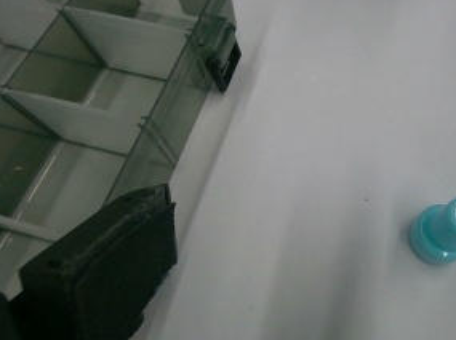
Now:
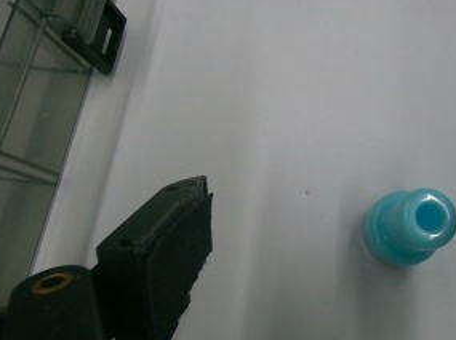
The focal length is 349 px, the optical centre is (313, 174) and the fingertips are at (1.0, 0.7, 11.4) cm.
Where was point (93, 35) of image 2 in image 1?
[223, 62]
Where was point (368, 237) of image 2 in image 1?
[414, 238]
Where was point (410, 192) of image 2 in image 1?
[455, 198]
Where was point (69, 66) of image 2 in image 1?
[198, 84]
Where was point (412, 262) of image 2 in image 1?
[450, 260]
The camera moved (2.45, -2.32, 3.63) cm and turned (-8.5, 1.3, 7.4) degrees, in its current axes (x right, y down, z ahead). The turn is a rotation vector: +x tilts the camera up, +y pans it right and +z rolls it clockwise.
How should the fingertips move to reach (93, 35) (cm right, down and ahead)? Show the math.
In image 1: (223, 62)
Lens distortion: small
Without the rotation = (223, 62) rotated by (8.5, -1.3, -7.4) degrees = (191, 15)
Parallax in x = 191 - 93 = 98 px
Pixels from centre = 191 - 313 = -122 px
Depth = (focal length * move right - pixels from centre * move ahead) / parallax = (349 * 2.45 - (-122) * 3.63) / 98 = (855.05 - (-442.86)) / 98 = 1297.91 / 98 = 13.2 cm
Right of the camera ≈ -8.4 cm
Down from the camera ≈ -5.4 cm
From the fingertips = (right, down, depth) - fingertips = (-8.4, -5.4, 13.2) - (1.0, 0.7, 11.4) = (-9.4, -6.1, 1.8) cm
Is that point where the fingertips would close? no
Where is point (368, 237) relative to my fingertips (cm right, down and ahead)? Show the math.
In image 1: (414, 238)
Lens distortion: small
Without the rotation = (414, 238) rotated by (8.5, -1.3, -7.4) degrees = (408, 173)
Parallax in y = 173 - 237 = -64 px
Pixels from centre = 173 - 174 = -1 px
Depth = (focal length * move down - pixels from centre * move ahead) / parallax = (349 * (-2.32) - (-1) * 3.63) / (-64) = (-809.68 - (-3.63)) / (-64) = -806.05 / (-64) = 12.6 cm
Right of the camera = (x - centre x) * depth / focal length = (368 - 313) * 12.6 / 349 = 2.0 cm
Down from the camera = (y - centre y) * depth / focal length = (237 - 174) * 12.6 / 349 = 2.3 cm
From the fingertips = (right, down, depth) - fingertips = (2.0, 2.3, 12.6) - (1.0, 0.7, 11.4) = (1.0, 1.6, 1.2) cm
Is that point where the fingertips would close? no
